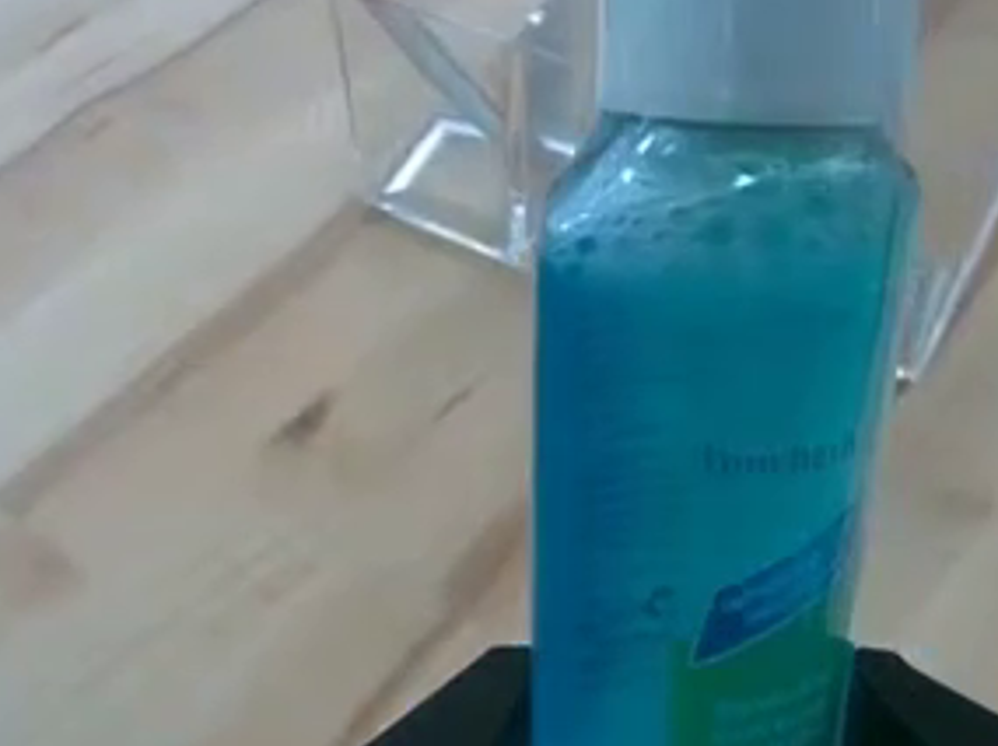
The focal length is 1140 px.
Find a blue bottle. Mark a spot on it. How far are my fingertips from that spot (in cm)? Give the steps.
Where the fingertips would meet: pixel (689, 695), depth ≈ 11.0 cm
Blue bottle: pixel (733, 201), depth ≈ 7.7 cm
Forward = object depth − fingertip depth = 7.7 − 11.0 = -3.3 cm
Right of the fingertips ≈ 0.0 cm
Down from the fingertips ≈ -3.9 cm
Distance = √(forward² + right² + down²) = √((-3.3)² + 0.0² + (-3.9)²) = 5.1 cm
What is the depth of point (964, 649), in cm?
28.4
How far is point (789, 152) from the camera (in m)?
0.077
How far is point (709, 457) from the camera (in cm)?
8.2
